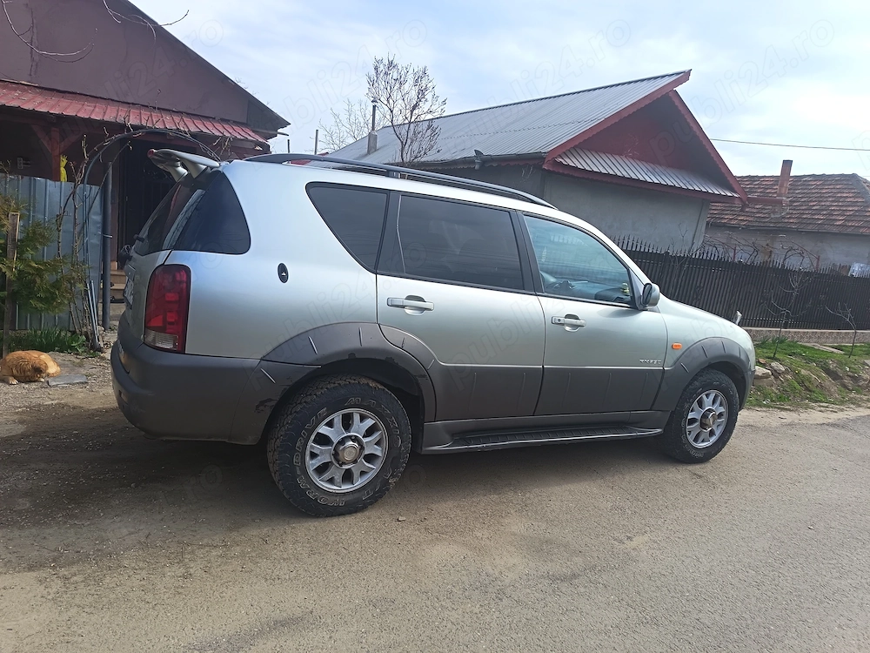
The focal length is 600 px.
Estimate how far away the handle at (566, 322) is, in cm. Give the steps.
Endpoints: (550, 321), (585, 322)
Real span ≈ 20.6 cm
Span in pixels = √((585 − 550)² + (322 − 321)²) = 35 px
Depth = focal length × real span ÷ span in pixels = 600 × 20.6 ÷ 35 = 353.1 cm
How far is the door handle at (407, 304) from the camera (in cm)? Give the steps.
Endpoints: (387, 301), (433, 306)
Real span ≈ 23.6 cm
Span in pixels = √((433 − 387)² + (306 − 301)²) = 46 px
Depth = focal length × real span ÷ span in pixels = 600 × 23.6 ÷ 46 = 307.8 cm
